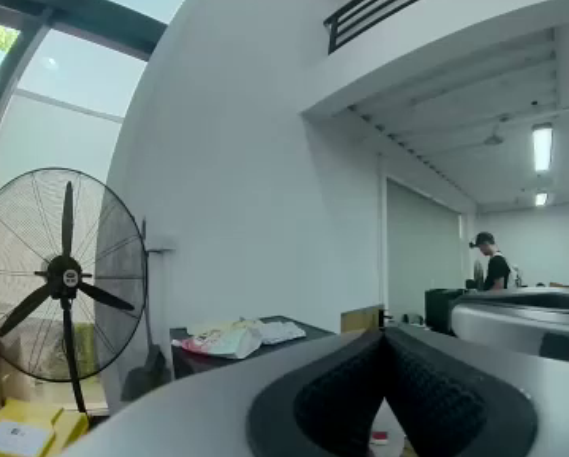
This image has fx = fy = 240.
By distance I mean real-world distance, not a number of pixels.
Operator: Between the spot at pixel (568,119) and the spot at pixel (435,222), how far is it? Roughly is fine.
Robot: About 2.6 m.
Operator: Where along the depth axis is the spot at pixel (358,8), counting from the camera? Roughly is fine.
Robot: About 1.7 m.
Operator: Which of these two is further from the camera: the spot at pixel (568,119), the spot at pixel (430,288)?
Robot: The spot at pixel (430,288).
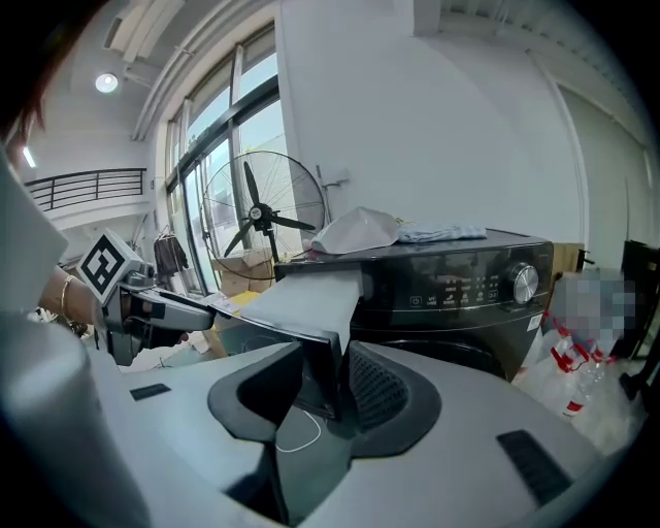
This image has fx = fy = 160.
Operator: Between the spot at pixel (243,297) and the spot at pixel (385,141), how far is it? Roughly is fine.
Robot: About 1.3 m.
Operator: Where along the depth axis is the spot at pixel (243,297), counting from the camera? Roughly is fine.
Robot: About 0.9 m.
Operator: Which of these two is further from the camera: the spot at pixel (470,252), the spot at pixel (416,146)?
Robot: The spot at pixel (416,146).
